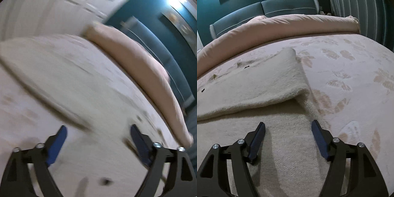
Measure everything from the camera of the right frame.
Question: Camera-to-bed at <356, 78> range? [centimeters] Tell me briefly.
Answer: The depth is 17.3 centimeters.

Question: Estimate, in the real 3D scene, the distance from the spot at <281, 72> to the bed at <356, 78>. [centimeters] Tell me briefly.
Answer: 16.5 centimeters or so.

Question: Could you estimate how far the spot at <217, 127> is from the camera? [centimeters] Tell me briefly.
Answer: Approximately 13.1 centimeters.

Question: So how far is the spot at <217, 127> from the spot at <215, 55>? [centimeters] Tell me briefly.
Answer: Close to 59.9 centimeters.

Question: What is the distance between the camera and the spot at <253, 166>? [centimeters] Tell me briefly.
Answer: About 8.6 centimeters.

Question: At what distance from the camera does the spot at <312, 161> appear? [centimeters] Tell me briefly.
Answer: Its depth is about 8.9 centimeters.

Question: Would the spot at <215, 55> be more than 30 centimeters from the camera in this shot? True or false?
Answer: True

